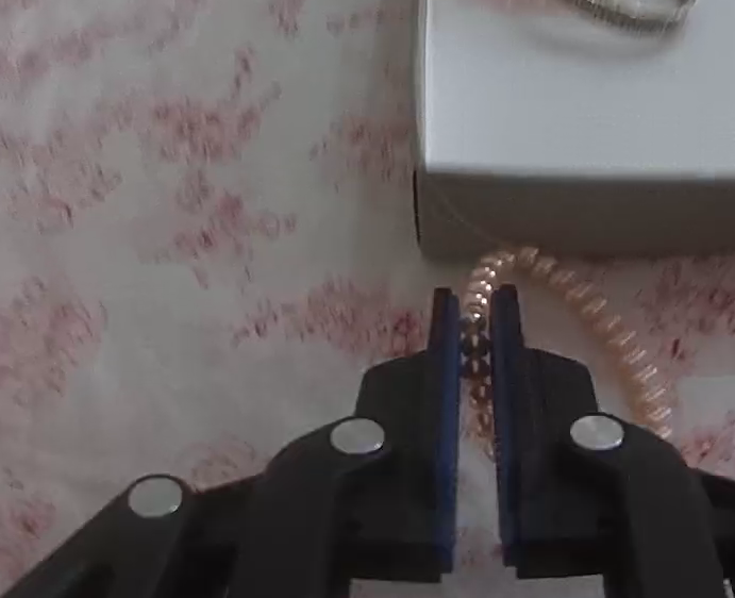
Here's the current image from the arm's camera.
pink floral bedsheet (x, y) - column 50, row 199
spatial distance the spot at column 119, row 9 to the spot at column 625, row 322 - 22.6 cm
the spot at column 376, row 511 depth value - 7.5 cm
